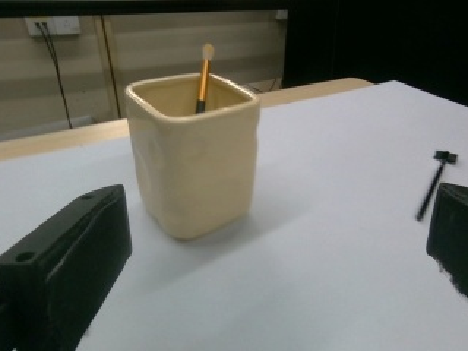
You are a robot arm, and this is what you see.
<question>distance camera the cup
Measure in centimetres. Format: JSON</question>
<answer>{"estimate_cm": 21.2}</answer>
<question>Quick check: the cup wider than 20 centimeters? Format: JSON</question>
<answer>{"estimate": false}</answer>
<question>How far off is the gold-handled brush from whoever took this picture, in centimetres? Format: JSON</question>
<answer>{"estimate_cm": 26.7}</answer>
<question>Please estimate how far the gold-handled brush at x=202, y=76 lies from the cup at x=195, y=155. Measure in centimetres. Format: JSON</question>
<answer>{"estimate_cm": 8.9}</answer>
